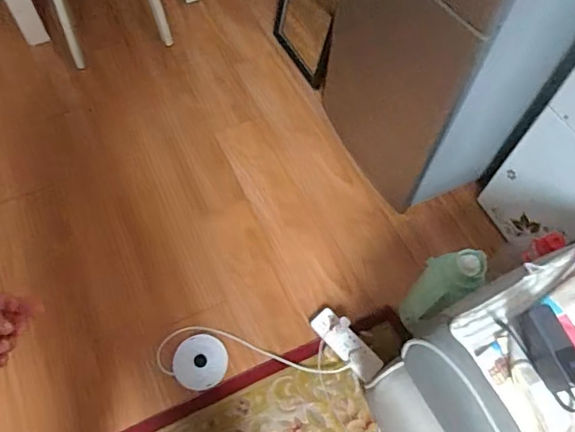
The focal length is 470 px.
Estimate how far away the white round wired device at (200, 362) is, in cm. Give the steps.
Opposite edges: (199, 333), (199, 391)
True size: about 16.0 cm
Size in pixels = 391 - 333 = 58 px
Depth = focal length * true size / size in pixels = 470 * 16.0 / 58 = 129.7 cm
